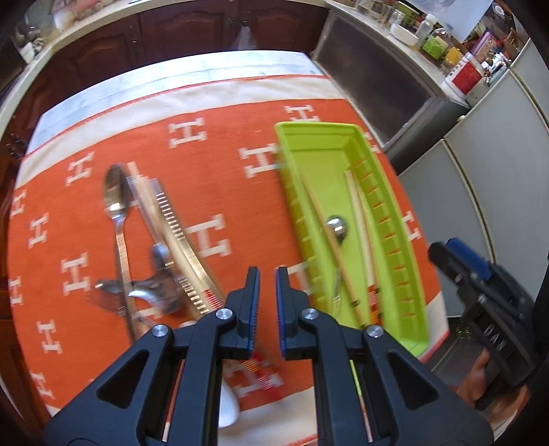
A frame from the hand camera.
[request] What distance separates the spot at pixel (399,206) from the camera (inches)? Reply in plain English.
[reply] The camera sees the spot at pixel (399,206) at a depth of 10.5 in.
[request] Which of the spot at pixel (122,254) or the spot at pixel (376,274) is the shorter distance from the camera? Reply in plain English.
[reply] The spot at pixel (122,254) and the spot at pixel (376,274) differ in depth, and the closer of them is the spot at pixel (122,254).
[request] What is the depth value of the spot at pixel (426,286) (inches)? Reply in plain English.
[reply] The spot at pixel (426,286) has a depth from the camera of 9.0 in.
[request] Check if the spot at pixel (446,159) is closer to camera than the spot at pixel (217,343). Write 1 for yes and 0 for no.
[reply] 0
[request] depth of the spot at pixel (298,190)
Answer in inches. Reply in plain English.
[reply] The depth at the spot at pixel (298,190) is 7.5 in.
